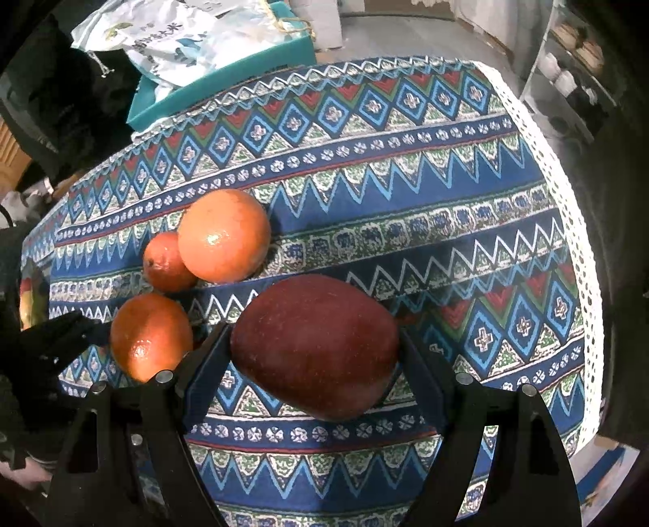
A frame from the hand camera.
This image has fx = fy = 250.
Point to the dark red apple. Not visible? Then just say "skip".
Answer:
316,345
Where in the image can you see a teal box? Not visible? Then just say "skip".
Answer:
227,68
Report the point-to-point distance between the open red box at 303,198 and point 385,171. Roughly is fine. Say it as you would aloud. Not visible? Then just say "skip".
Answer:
skip
